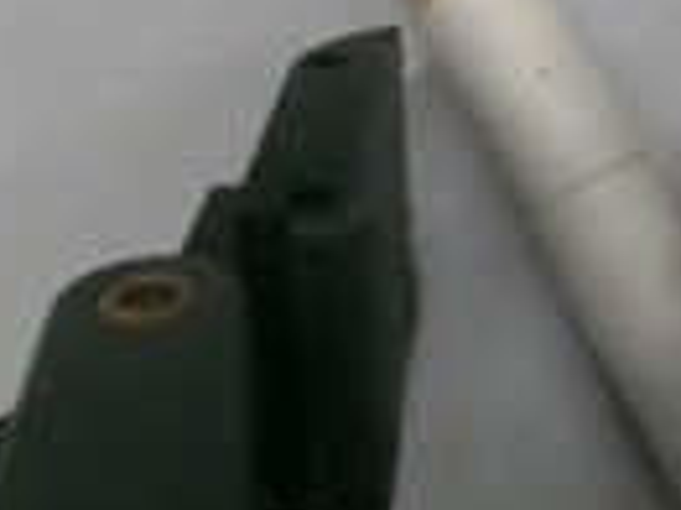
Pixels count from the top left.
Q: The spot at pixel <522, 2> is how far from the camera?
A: about 98mm
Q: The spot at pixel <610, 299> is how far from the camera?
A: about 98mm
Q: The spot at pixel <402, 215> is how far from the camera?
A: about 101mm
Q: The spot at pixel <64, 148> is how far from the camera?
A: about 112mm
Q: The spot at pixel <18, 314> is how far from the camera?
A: about 112mm
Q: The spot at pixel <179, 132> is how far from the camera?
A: about 111mm
